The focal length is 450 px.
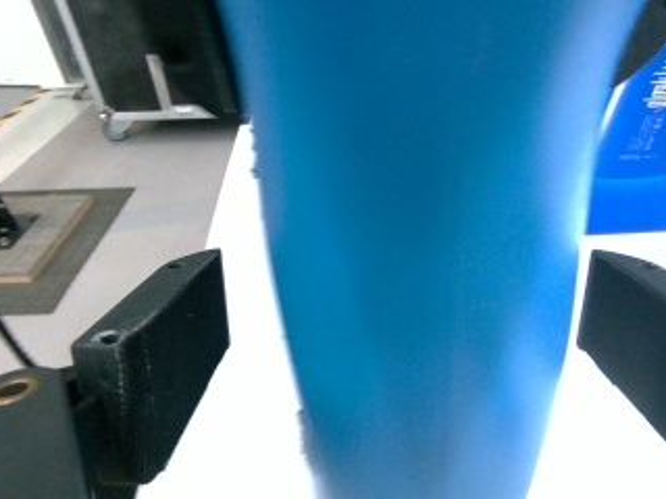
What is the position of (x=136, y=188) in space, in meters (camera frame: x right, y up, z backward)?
(-0.733, 0.230, -1.741)

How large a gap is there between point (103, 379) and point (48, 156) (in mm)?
2282

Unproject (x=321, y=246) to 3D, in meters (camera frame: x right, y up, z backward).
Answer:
(-0.002, 0.001, -0.076)

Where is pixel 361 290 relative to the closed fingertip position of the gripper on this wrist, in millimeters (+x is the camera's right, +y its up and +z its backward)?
(-11, 0, 34)

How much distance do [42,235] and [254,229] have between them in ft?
4.817

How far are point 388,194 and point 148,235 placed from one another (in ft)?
5.090

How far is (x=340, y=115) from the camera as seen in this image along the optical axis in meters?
0.062

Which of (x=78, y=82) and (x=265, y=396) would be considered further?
(x=78, y=82)

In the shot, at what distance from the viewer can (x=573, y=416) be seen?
7.55 inches

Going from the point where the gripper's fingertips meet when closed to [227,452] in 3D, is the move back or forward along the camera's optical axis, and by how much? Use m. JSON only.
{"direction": "forward", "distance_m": 0.080}

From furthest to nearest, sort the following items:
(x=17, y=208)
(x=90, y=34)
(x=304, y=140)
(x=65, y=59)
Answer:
(x=65, y=59) → (x=90, y=34) → (x=17, y=208) → (x=304, y=140)

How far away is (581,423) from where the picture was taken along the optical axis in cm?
18.9

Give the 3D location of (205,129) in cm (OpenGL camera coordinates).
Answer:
(-58.7, 55.4, -213.1)

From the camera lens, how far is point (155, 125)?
86.68 inches

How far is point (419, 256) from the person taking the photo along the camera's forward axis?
7.2 centimetres

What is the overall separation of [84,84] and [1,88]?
0.485m

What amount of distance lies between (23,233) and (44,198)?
226 millimetres

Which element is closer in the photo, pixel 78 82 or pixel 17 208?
pixel 17 208

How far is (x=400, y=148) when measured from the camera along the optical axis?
0.206 ft

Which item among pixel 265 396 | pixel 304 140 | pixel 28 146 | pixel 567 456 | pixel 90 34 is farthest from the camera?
pixel 28 146

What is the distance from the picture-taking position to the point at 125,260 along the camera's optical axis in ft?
4.598

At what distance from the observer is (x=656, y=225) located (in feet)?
0.933

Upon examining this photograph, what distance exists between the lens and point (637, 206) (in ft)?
0.900

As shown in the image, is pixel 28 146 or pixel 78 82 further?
pixel 78 82

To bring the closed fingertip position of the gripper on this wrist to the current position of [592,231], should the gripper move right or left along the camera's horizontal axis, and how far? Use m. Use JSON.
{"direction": "right", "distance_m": 0.154}

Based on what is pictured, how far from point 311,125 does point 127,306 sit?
1.71 inches

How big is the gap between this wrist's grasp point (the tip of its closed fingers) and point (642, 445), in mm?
152
